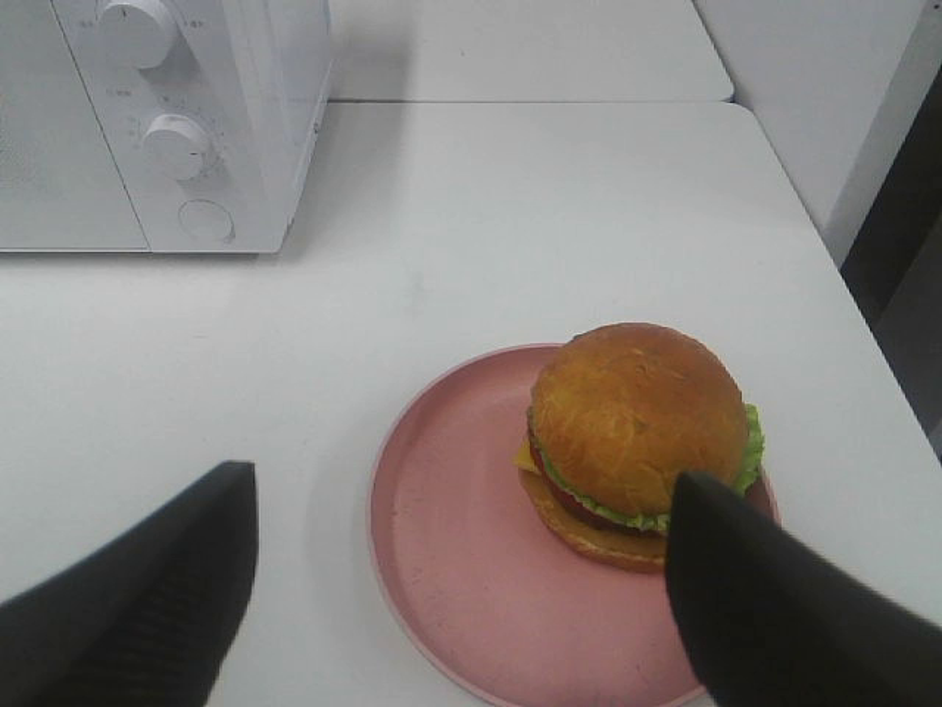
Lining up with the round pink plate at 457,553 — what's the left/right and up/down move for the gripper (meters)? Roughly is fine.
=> left: 0.00 m, then down: 0.17 m
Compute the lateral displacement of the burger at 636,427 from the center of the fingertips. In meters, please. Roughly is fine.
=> right: 0.08 m
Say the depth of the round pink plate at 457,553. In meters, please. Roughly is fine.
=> approx. 0.37 m
